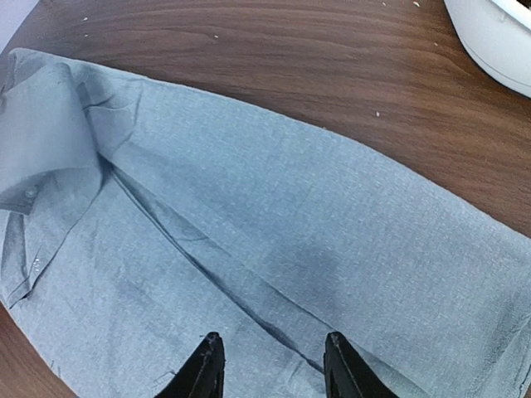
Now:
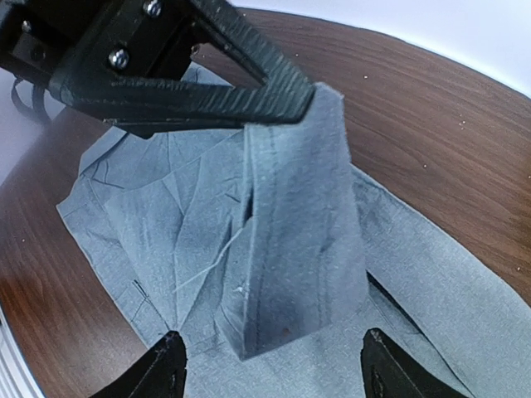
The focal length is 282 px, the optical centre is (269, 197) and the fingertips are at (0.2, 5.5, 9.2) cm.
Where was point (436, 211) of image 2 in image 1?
[226, 77]
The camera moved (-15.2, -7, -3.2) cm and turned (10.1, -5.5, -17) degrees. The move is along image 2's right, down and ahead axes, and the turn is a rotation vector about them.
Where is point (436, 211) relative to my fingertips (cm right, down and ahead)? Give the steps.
Same point in image 1: (226, 77)
Lens distortion: too large to triangulate
Depth ~ 24.1 cm
Right of the camera ~ 16.3 cm
Down from the camera ~ 1.3 cm
Offset = (right, down, depth) - fingertips = (16.3, 1.3, 24.1) - (0.2, 5.5, 9.2) = (16.1, -4.2, 14.9) cm
Between the fingers? no
